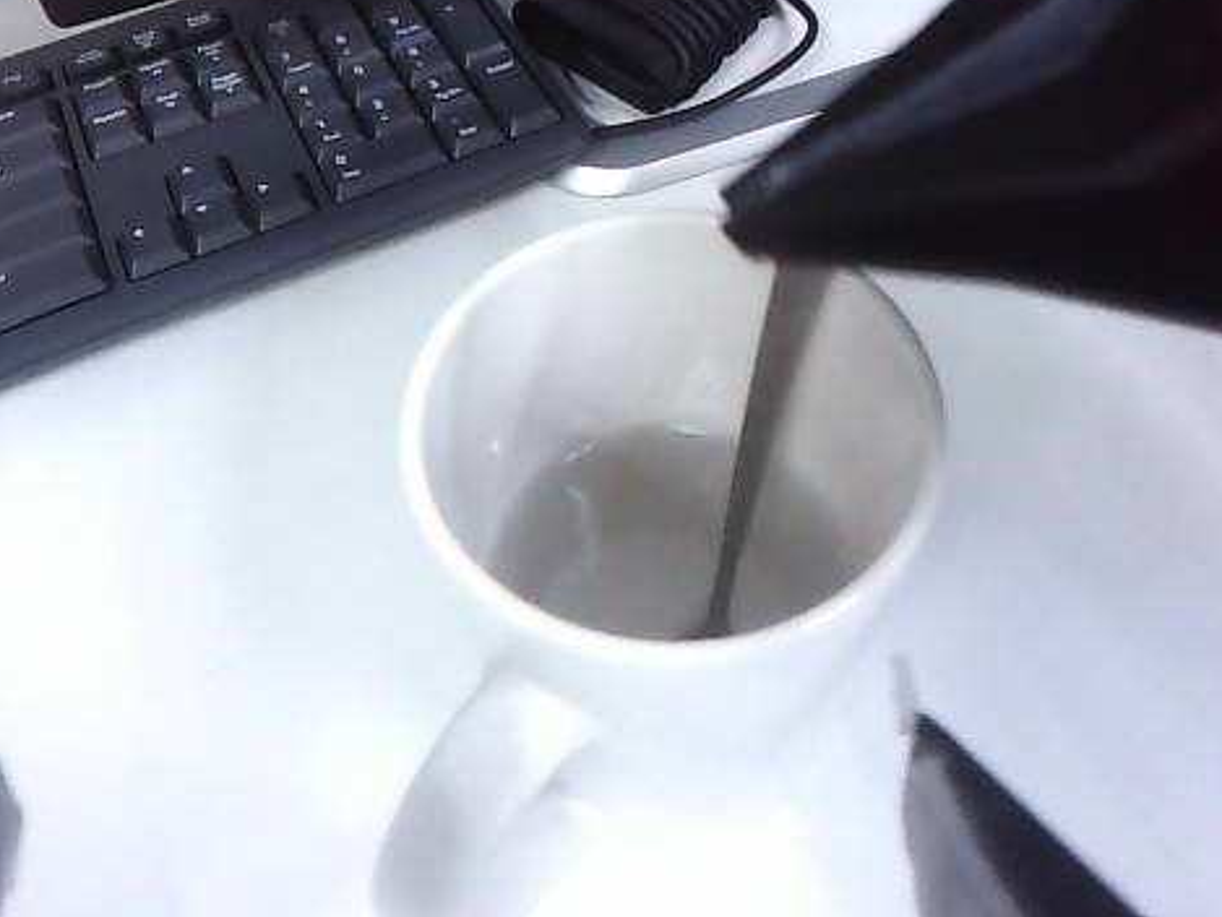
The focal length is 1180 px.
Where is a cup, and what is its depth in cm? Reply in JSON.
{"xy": [577, 392], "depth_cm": 23.4}
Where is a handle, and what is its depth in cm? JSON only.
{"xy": [496, 756], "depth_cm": 17.7}
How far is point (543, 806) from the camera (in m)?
0.265
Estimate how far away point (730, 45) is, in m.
0.412
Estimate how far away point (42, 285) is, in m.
0.341
